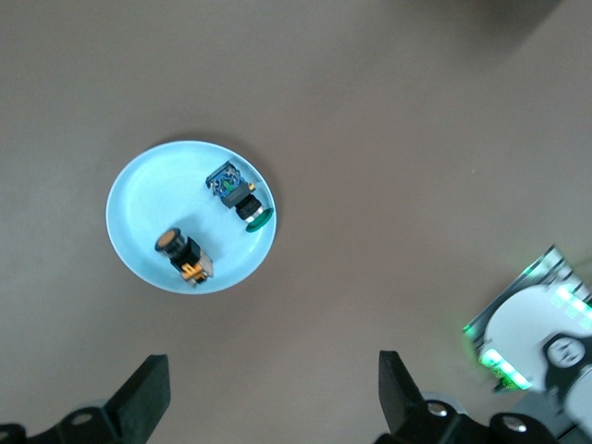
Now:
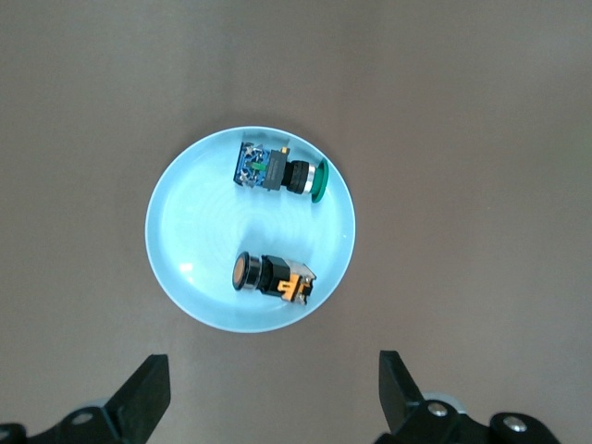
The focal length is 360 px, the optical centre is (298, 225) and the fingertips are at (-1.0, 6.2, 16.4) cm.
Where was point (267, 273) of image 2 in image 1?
[183, 254]
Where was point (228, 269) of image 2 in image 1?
[160, 231]
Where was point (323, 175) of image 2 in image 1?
[265, 218]
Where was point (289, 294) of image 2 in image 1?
[188, 275]
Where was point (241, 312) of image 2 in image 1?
[147, 262]
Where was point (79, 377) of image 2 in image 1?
out of view
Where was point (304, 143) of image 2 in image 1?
[267, 190]
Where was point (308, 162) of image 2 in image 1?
[261, 203]
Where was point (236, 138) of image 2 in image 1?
[226, 155]
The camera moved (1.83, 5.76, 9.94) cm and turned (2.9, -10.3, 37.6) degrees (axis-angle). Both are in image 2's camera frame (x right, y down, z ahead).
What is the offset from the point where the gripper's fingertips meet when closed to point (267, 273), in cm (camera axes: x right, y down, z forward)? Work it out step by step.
Same point in image 1: (183, 254)
Lens distortion: small
Without the rotation = (183, 254) rotated by (-2.9, 10.3, -37.6) degrees = (292, 313)
Parallax in y = 313 - 273 = 40 px
Pixels from centre = 313 - 225 = 88 px
Depth = (focal length × move down - pixels from centre × move ahead) / parallax = (360 × 5.76 - 88 × 9.94) / 40 = (2073.6 - 874.72) / 40 = 1198.88 / 40 = 30.0 cm
Right of the camera = (x - centre x) × depth / focal length = (267 - 298) × 30.0 / 360 = -2.6 cm
Down from the camera = (y - centre y) × depth / focal length = (273 - 225) × 30.0 / 360 = 4.0 cm
From the fingertips = (right, down, depth) - fingertips = (-2.6, 4.0, 30.0) - (-1.0, 6.2, 16.4) = (-1.6, -2.2, 13.6) cm
If I closed now, would that point be between the fingertips? no
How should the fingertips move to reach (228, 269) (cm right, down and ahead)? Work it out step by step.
Same point in image 1: (160, 231)
Lens distortion: small
Without the rotation = (160, 231) rotated by (-2.9, 10.3, -37.6) degrees = (261, 307)
Parallax in y = 307 - 269 = 38 px
Pixels from centre = 307 - 225 = 82 px
Depth = (focal length × move down - pixels from centre × move ahead) / parallax = (360 × 5.76 - 82 × 9.94) / 38 = (2073.6 - 815.08) / 38 = 1258.52 / 38 = 33.1 cm
Right of the camera = (x - centre x) × depth / focal length = (228 - 298) × 33.1 / 360 = -6.4 cm
Down from the camera = (y - centre y) × depth / focal length = (269 - 225) × 33.1 / 360 = 4.0 cm
From the fingertips = (right, down, depth) - fingertips = (-6.4, 4.0, 33.1) - (-1.0, 6.2, 16.4) = (-5.4, -2.2, 16.7) cm
If I closed now, would that point be between the fingertips? no
